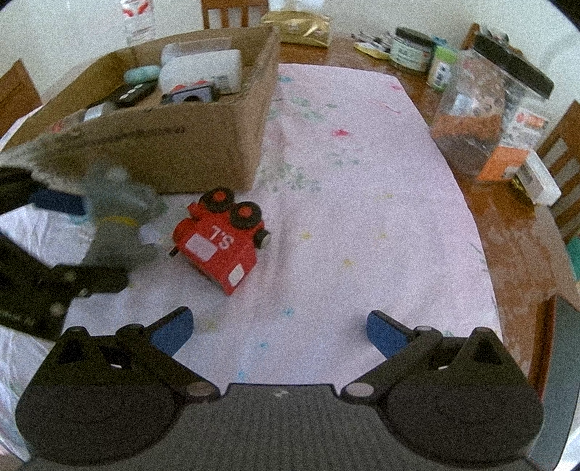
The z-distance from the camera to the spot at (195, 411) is 47 mm.
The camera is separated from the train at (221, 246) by 141 mm.
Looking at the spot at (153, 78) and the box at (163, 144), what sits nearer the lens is the box at (163, 144).
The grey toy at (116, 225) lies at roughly 137 mm from the camera.
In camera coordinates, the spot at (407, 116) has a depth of 270 mm.
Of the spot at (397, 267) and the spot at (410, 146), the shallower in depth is the spot at (397, 267).
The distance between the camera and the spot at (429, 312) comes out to 153 mm.
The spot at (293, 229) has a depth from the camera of 182 mm.
